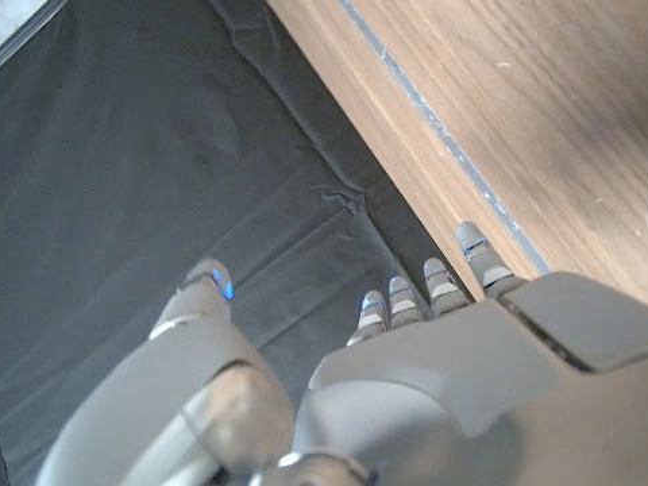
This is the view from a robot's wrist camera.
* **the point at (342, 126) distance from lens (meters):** 0.545
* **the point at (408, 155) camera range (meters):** 0.363
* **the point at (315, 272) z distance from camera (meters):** 0.512
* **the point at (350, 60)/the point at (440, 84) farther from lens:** point at (350, 60)
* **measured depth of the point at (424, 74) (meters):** 0.225
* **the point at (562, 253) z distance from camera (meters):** 0.187
